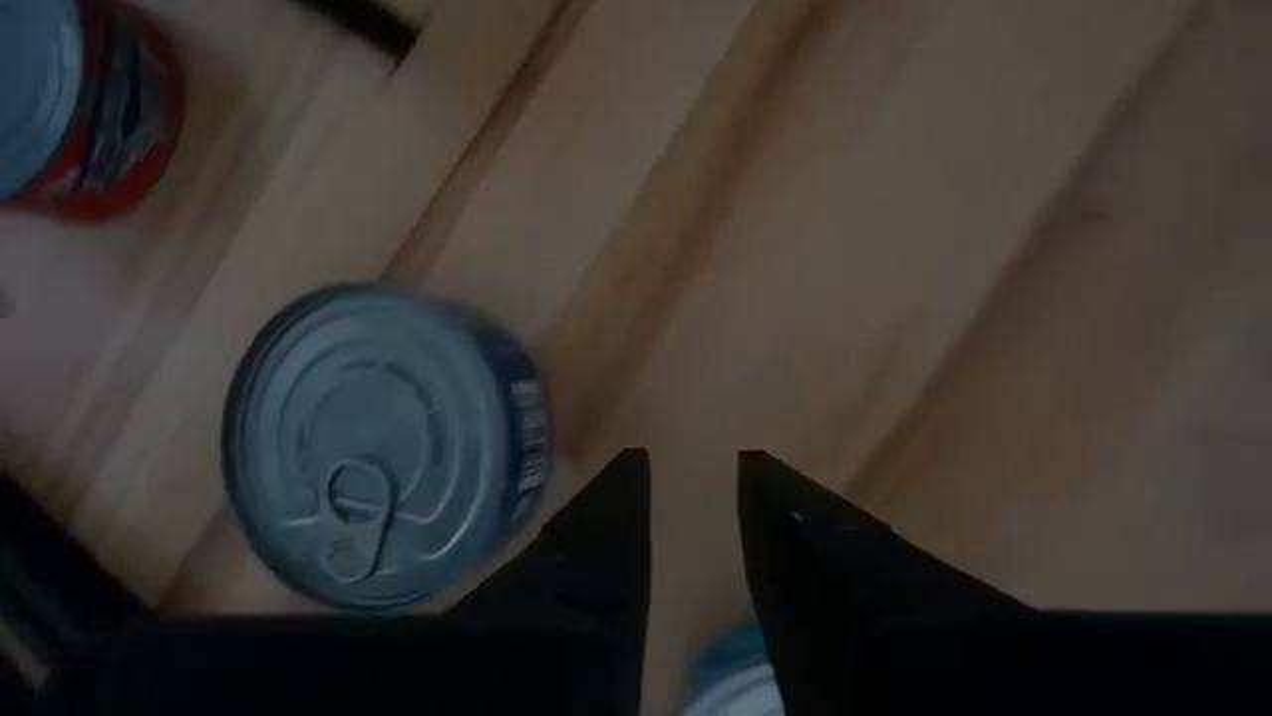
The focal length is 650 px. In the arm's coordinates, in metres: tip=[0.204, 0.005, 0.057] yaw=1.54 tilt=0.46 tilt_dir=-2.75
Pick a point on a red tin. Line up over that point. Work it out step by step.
Red tin: pixel (80, 100)
Spot straight below the gripper: (728, 448)
Offset right in the picture ≈ -0.194 m
Offset up in the picture ≈ 0.105 m
Picture right, in the arm's axes = (cos(yaw), sin(yaw)) = (cos(1.54), sin(1.54)) = (0.031, 1.000)
Picture up, in the arm's axes = (-sin(yaw), cos(yaw)) = (-1.000, 0.031)
Move = offset right · picture right + offset up · picture up = -0.194 · (0.031, 1.000) + 0.105 · (-1.000, 0.031) = (-0.111, -0.191) m
Goal = tip + move = (0.204, 0.005) + (-0.111, -0.191) = (0.093, -0.186) m
Distance to move = √((-0.111)² + (-0.191)²) = 0.221 m
Lined up to begin with (within 0.02 m)? 0.221 ≥ 0.02, so no
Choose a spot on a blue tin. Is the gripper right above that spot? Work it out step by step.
Blue tin: pixel (378, 448)
Spot straight below the gripper: (728, 448)
Offset right in the picture ≈ -0.089 m
Offset up in the picture ≈ 0.000 m
Picture right, in the arm's axes = (cos(yaw), sin(yaw)) = (cos(1.54), sin(1.54)) = (0.031, 1.000)
Picture up, in the arm's axes = (-sin(yaw), cos(yaw)) = (-1.000, 0.031)
Move = offset right · picture right + offset up · picture up = -0.089 · (0.031, 1.000) + 0.000 · (-1.000, 0.031) = (-0.003, -0.089) m
Goal = tip + move = (0.204, 0.005) + (-0.003, -0.089) = (0.201, -0.084) m
Distance to move = √((-0.003)² + (-0.089)²) = 0.089 m
Lined up (within 0.02 m)? 0.089 ≥ 0.02, so no
